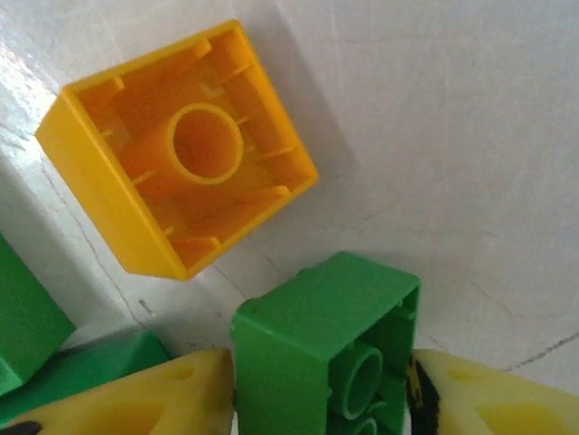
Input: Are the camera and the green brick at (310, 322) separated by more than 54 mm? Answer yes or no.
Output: Yes.
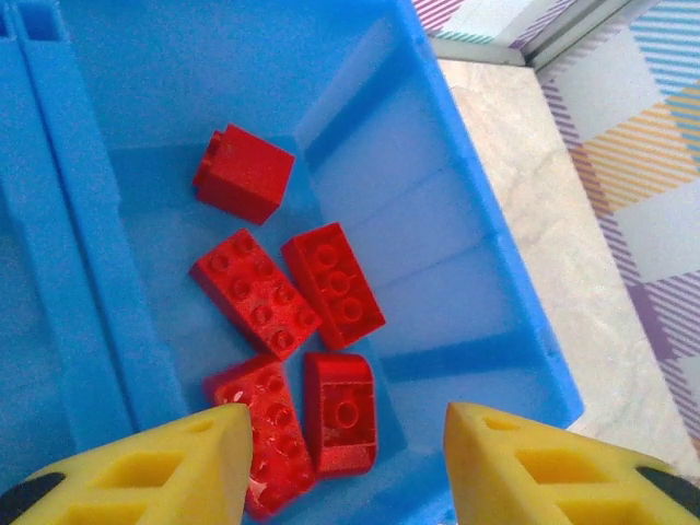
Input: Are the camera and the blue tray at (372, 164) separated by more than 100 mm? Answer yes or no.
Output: Yes.
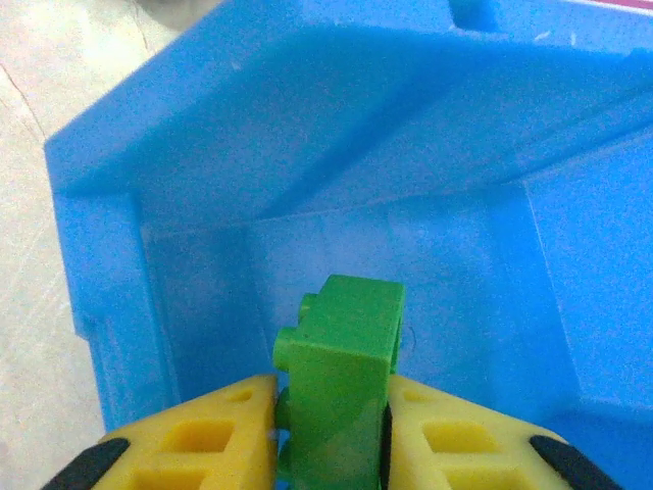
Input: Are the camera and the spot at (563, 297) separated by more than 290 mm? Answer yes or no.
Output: No.
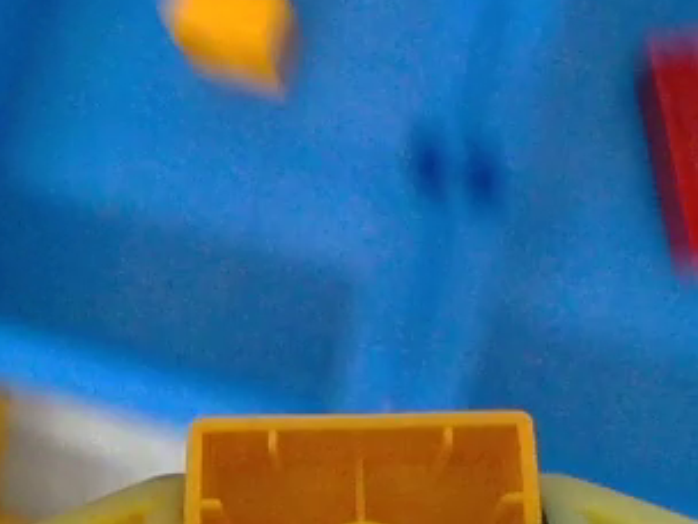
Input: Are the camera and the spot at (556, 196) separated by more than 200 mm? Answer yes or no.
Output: Yes.
